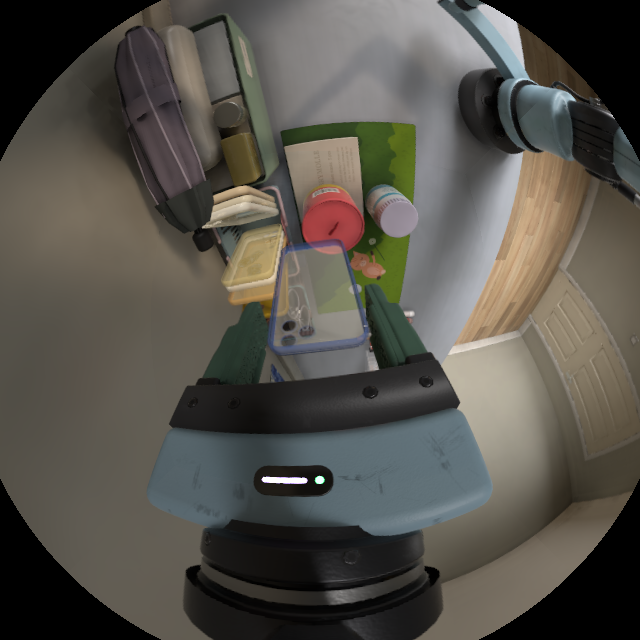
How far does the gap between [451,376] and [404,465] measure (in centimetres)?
249.6

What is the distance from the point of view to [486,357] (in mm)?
2031

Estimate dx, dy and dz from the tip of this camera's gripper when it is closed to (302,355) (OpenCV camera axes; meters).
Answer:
(-0.051, 0.119, 0.516)

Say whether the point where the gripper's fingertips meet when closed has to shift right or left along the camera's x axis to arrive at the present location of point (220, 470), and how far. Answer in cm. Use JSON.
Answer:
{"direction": "left", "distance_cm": 2.2}

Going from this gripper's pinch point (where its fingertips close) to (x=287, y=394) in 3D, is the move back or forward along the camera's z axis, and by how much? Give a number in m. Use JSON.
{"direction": "back", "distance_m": 0.090}

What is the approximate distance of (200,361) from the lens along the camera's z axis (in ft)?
0.78

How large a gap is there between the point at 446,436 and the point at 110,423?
0.661ft

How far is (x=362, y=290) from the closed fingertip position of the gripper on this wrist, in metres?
0.34

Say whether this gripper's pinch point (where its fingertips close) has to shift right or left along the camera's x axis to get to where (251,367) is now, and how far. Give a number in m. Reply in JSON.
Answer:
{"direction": "left", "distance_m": 0.035}

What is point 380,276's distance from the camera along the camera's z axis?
1.445 ft

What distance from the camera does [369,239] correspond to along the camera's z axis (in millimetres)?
372

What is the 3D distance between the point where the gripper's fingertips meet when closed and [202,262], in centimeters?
21.0

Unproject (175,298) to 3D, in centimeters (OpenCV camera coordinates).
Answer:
(-16.3, -2.4, 20.4)

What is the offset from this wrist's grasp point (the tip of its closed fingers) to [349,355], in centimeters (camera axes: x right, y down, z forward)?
(10.0, 12.2, 53.2)

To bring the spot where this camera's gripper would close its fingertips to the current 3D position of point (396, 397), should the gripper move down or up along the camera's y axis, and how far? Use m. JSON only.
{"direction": "down", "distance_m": 0.030}

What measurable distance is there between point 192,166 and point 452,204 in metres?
0.41

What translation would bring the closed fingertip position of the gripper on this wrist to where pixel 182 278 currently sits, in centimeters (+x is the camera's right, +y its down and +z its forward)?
(-16.1, -4.2, 6.5)

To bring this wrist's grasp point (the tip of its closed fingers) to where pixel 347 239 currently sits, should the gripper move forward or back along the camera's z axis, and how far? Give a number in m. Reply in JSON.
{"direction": "forward", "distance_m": 0.118}

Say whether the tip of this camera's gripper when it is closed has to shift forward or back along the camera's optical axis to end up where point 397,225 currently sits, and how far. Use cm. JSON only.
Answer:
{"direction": "forward", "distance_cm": 11.3}

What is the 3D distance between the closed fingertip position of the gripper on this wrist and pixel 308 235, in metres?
0.15
